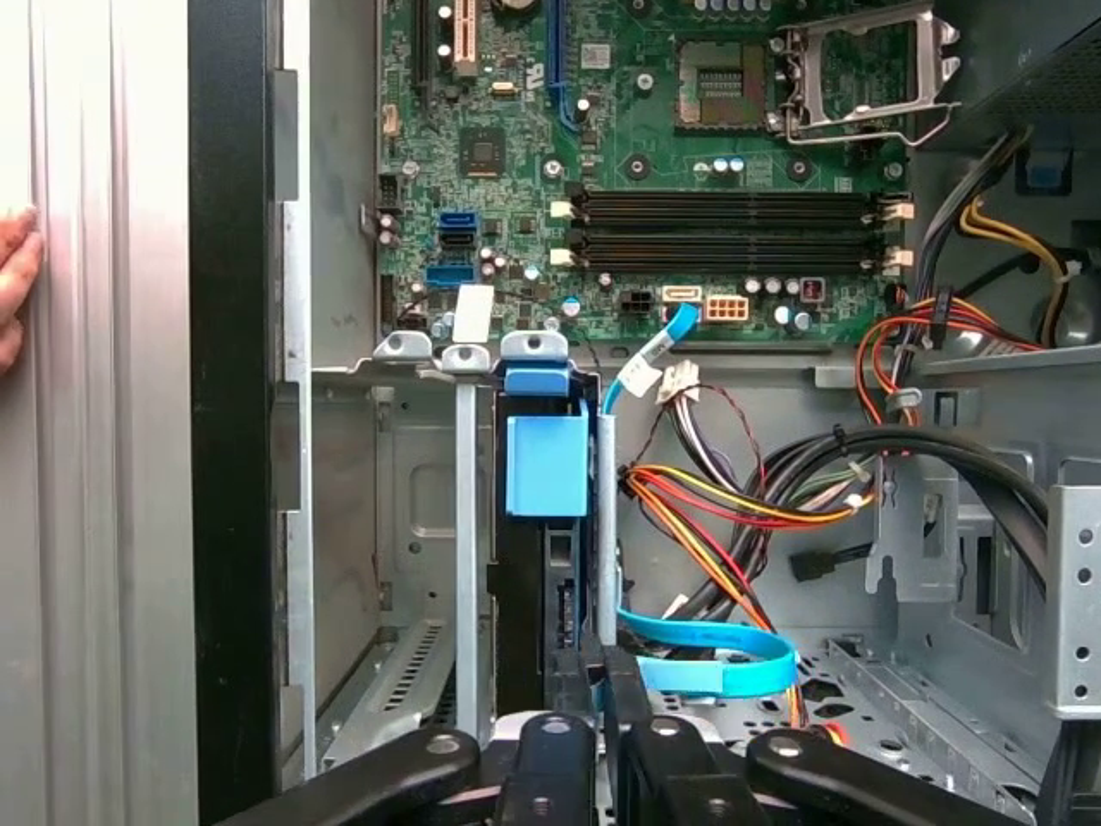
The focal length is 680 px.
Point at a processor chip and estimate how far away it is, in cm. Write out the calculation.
Pixel: (719, 76)
Opposite edges: (721, 43), (721, 129)
Span in the image = 129 − 43 = 86 px
Real span ≈ 4.0 cm
Distance = focal length × real span / span in the image = 680 × 4.0 / 86 = 31.6 cm
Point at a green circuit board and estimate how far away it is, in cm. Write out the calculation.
Pixel: (468, 145)
Opposite edges: (381, 171), (897, 171)
Span in the image = 897 − 381 = 516 px
Real span ≈ 23.6 cm
Distance = focal length × real span / span in the image = 680 × 23.6 / 516 = 31.1 cm
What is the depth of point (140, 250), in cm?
33.2
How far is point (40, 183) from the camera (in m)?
0.33
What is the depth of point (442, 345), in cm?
31.9
